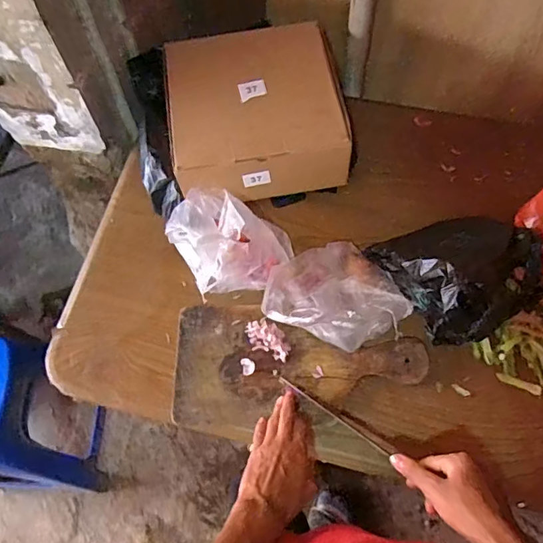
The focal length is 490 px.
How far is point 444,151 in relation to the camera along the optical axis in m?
0.821

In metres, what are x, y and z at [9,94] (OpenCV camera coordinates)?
(-0.409, -0.277, 0.771)

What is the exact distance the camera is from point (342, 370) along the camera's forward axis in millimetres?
686

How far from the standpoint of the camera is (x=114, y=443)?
4.441ft

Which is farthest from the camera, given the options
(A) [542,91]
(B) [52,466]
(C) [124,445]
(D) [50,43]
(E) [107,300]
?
(C) [124,445]

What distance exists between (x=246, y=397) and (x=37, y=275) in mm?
1088

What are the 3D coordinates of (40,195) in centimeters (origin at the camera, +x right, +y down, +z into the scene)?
(-78.3, -25.7, 167.7)

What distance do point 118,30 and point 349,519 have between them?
3.958 feet

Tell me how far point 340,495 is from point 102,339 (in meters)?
0.843

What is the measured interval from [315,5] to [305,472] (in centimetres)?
76.3

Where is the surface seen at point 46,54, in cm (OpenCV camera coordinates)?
(-30.8, -29.6, 67.6)

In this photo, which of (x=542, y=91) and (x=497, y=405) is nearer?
(x=497, y=405)

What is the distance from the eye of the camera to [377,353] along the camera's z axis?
69.1 centimetres

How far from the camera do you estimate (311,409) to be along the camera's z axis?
2.145ft

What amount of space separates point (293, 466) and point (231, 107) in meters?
0.517

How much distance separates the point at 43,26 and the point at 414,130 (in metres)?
0.581

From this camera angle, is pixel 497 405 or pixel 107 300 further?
pixel 107 300

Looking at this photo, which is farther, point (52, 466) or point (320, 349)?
point (52, 466)

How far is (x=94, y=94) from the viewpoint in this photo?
2.602 ft

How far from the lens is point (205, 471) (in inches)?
51.13

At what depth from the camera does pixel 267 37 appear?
79.8 centimetres

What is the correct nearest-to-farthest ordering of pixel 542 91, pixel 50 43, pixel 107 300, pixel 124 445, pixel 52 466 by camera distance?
1. pixel 50 43
2. pixel 107 300
3. pixel 542 91
4. pixel 52 466
5. pixel 124 445

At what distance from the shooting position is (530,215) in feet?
2.355
